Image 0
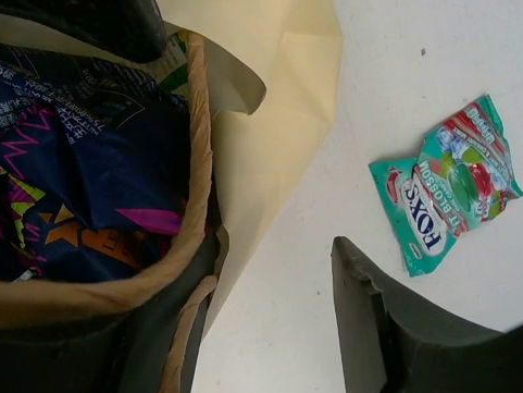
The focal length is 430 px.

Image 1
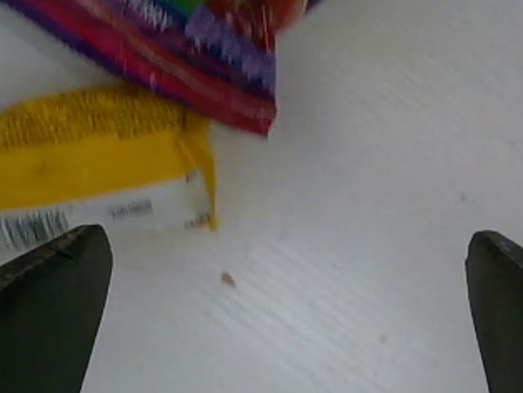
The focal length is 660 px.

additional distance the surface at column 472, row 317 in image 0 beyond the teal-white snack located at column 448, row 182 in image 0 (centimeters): 8.9
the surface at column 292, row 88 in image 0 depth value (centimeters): 22.1
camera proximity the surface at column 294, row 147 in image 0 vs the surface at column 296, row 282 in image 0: surface at column 294, row 147 in image 0
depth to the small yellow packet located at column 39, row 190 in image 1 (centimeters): 23.4
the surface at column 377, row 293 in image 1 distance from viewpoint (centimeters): 27.3
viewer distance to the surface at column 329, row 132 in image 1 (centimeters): 25.5
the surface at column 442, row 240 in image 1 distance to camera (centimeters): 26.7
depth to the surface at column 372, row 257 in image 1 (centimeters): 26.9
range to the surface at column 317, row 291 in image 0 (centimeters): 44.8
